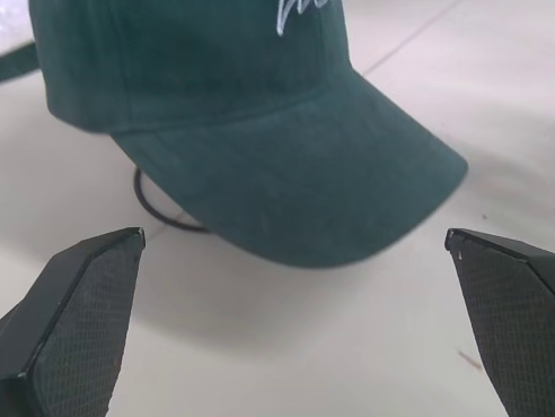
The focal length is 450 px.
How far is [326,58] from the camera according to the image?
232 millimetres

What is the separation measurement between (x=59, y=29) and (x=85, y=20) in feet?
0.044

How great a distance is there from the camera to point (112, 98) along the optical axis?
0.205m

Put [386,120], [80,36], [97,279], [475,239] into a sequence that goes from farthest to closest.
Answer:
[386,120]
[80,36]
[475,239]
[97,279]

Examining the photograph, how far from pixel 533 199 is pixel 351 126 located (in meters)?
0.163

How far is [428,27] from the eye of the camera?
539 mm

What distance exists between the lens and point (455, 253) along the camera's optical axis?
0.340ft

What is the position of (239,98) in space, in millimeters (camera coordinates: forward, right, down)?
(218, -19, -54)

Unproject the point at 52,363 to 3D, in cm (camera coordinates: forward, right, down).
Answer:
(6.0, -3.1, 2.1)

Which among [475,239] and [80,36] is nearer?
[475,239]

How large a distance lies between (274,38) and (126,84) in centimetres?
7.3

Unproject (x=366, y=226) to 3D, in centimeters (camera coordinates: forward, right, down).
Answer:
(19.5, 3.8, 0.8)

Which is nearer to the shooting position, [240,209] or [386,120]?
[240,209]

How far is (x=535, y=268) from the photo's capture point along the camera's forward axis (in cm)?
7.7

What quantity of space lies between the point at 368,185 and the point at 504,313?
0.430 feet

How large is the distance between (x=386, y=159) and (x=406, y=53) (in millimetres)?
304

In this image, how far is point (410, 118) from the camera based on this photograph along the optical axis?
0.255m

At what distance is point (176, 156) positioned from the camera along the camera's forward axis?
20.4 centimetres

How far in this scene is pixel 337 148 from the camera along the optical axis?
0.733 feet

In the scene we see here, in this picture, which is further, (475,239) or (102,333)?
(475,239)

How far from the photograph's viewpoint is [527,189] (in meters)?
0.321

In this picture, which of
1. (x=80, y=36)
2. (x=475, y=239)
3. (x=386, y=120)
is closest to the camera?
(x=475, y=239)

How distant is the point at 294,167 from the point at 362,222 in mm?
41
